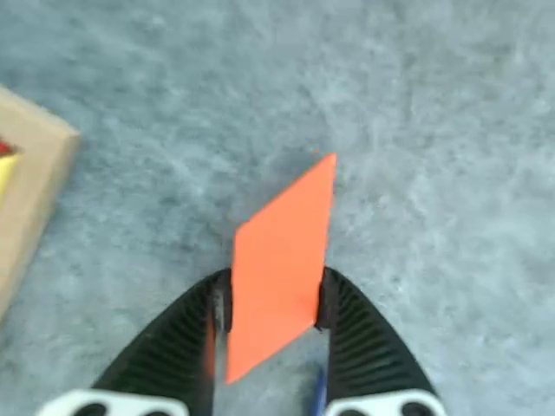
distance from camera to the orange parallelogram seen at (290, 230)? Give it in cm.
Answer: Roughly 10.4 cm from the viewpoint.
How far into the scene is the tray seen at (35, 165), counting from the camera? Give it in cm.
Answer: I'd estimate 10.2 cm.
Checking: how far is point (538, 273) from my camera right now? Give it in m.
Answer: Depth: 0.121 m.
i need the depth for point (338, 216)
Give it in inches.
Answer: It's roughly 4.5 in from the lens.
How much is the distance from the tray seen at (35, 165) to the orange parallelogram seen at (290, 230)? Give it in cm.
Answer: About 6.8 cm.
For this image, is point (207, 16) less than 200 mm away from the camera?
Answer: yes
